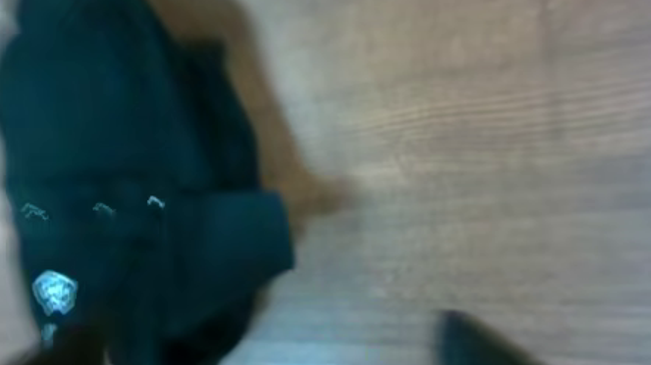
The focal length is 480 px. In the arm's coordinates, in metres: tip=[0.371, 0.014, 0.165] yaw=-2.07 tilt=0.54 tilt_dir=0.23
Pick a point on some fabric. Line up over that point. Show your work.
Fabric: at (152, 228)
Where the gripper would land: (402, 212)
Gap right in the picture ~ -0.115 m
Gap up in the picture ~ -0.008 m
Picture right, in the arm's axes = (cos(yaw), sin(yaw)) = (cos(-2.07), sin(-2.07)) = (-0.479, -0.878)
Picture up, in the arm's axes = (-sin(yaw), cos(yaw)) = (0.878, -0.479)
Move = gap right * picture right + gap up * picture up = -0.115 * (-0.479, -0.878) + (-0.008) * (0.878, -0.479) = (0.048, 0.105) m
Goal = tip + move = (0.371, 0.014) + (0.048, 0.105) = (0.419, 0.119) m
Distance to move = sqrt(0.048**2 + 0.105**2) = 0.115 m
Lined up before the move (within 0.02 m)? 0.115 >= 0.02, so no
